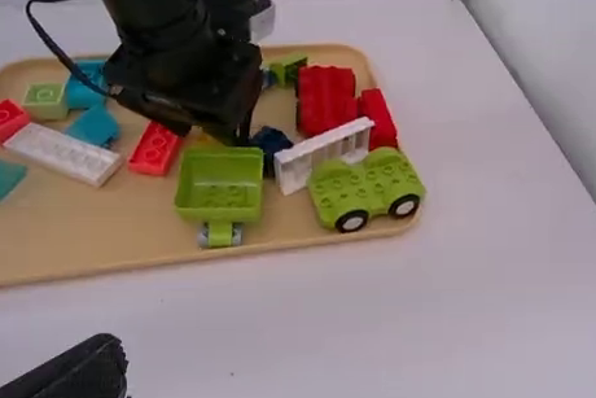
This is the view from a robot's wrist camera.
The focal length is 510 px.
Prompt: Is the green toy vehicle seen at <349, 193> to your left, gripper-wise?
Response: yes

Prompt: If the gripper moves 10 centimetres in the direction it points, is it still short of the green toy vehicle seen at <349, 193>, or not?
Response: yes

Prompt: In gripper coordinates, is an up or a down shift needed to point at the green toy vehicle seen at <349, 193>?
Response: down

